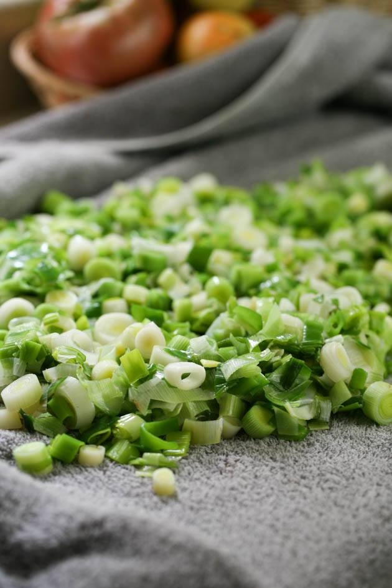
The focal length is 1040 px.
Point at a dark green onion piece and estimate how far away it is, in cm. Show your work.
Location: (43, 424)
Opposite edges: (22, 417), (66, 430)
Apparent size = √((66 - 22)² + (430 - 417)²) = 46 px
True size ≈ 1.6 cm
Distance = focal length · true size / apparent size = 1040 · 1.6 / 46 = 36.2 cm
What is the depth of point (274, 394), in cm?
36.9
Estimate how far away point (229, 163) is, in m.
0.616
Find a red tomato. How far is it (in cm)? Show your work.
Location: (211, 33)
Opposite edges: (177, 46), (249, 20)
Apparent size = √((249 - 177)² + (46 - 20)²) = 77 px
True size ≈ 5.1 cm
Distance = focal length · true size / apparent size = 1040 · 5.1 / 77 = 68.9 cm
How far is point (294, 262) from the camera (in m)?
0.470
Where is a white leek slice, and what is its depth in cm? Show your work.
Location: (77, 401)
Opposite edges: (66, 378), (88, 425)
Apparent size = √((88 - 66)² + (425 - 378)²) = 52 px
True size ≈ 1.8 cm
Distance = focal length · true size / apparent size = 1040 · 1.8 / 52 = 36.0 cm
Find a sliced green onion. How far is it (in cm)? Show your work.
Location: (164, 394)
Opposite edges: (129, 394), (213, 394)
Apparent size = 213 - 129 = 84 px
True size ≈ 2.9 cm
Distance = focal length · true size / apparent size = 1040 · 2.9 / 84 = 35.9 cm
